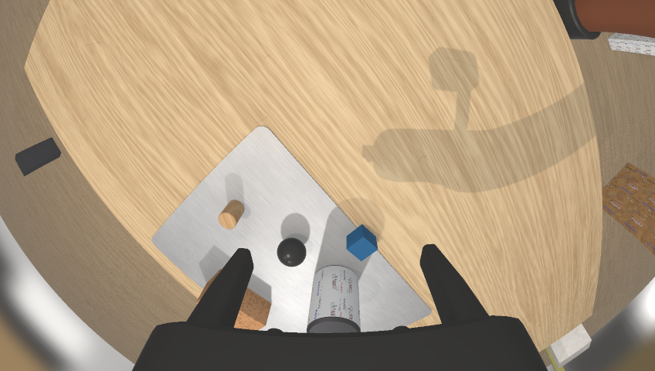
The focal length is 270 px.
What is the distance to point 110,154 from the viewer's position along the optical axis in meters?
0.351

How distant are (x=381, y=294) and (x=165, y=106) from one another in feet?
1.498

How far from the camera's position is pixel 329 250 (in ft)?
1.303

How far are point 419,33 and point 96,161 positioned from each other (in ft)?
1.814

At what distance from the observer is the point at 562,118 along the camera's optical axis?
0.286 metres

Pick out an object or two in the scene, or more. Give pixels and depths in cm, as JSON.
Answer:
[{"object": "cube", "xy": [361, 243], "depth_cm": 35.1}, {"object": "ball", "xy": [291, 252], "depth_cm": 35.5}, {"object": "cylinder", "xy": [231, 214], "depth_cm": 33.6}, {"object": "can", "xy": [334, 301], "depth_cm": 33.5}]

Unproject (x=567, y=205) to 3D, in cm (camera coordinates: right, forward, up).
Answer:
(43.6, 34.6, -3.7)

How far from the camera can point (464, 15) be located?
9.78 inches

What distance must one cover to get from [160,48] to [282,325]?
0.532m

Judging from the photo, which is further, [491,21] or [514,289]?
[514,289]

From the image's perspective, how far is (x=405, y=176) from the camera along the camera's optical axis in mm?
342

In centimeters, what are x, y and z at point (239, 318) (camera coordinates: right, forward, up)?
(-15.4, 40.7, -23.2)

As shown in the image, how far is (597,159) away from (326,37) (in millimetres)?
505

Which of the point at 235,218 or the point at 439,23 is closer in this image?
the point at 439,23

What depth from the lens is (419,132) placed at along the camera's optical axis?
0.316 m

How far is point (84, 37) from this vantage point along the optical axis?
263mm

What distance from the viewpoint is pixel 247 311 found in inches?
15.96
